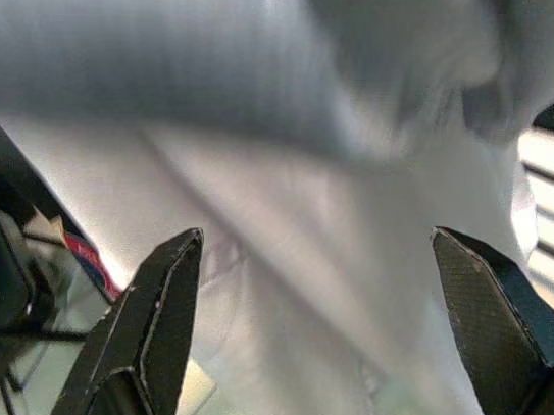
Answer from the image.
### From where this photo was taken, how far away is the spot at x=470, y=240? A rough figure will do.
10 cm

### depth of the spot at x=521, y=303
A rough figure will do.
8 cm

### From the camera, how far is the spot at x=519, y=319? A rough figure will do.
7 cm

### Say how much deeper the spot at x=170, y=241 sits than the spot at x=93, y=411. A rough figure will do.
4 cm

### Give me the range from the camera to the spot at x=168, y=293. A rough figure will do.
9 cm

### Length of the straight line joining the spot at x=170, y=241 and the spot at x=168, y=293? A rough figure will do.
2 cm

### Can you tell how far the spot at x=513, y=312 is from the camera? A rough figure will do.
8 cm

